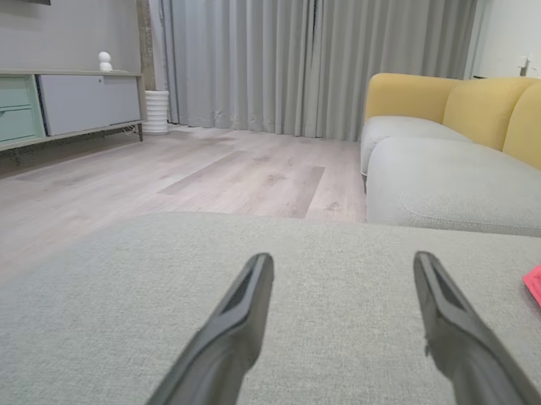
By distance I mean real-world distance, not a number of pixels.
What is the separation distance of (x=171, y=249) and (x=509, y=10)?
291.9 cm

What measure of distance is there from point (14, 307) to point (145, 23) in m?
3.348

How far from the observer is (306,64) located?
3601mm

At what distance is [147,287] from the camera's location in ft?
1.109

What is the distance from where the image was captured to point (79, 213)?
5.067ft

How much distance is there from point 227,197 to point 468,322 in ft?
5.672

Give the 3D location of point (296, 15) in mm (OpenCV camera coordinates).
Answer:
(255, -1753, 3503)

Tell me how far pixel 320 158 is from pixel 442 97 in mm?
1022

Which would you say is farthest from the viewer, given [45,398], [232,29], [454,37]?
[232,29]

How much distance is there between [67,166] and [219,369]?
2.457 metres

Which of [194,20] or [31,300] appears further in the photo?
[194,20]

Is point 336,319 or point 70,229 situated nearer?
point 336,319

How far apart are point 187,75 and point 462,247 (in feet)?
12.756

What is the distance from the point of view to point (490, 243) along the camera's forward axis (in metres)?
0.409

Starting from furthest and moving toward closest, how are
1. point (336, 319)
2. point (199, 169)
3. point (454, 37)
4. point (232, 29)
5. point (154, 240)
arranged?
1. point (232, 29)
2. point (454, 37)
3. point (199, 169)
4. point (154, 240)
5. point (336, 319)

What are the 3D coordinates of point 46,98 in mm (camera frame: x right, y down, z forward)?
(-1139, -531, 2115)

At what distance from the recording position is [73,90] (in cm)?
229.2

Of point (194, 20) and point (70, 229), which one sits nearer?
point (70, 229)

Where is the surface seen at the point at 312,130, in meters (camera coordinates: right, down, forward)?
(0.434, -0.738, 3.761)

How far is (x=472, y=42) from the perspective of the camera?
10.174 feet

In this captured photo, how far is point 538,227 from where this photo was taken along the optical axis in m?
0.596

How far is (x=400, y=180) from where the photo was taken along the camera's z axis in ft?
2.861

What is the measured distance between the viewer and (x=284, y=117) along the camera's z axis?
12.473 feet
